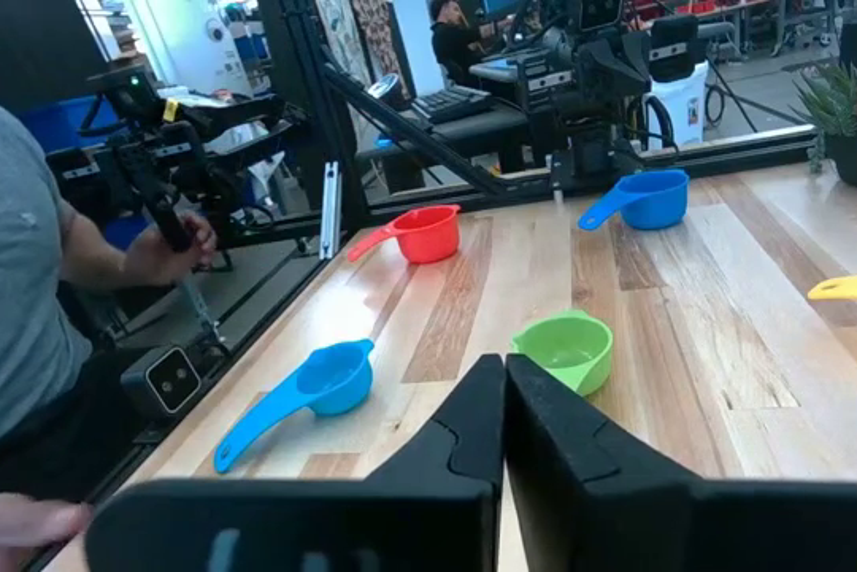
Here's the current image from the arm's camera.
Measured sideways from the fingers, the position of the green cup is 0.071 m right.
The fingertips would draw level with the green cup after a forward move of 0.248 m.
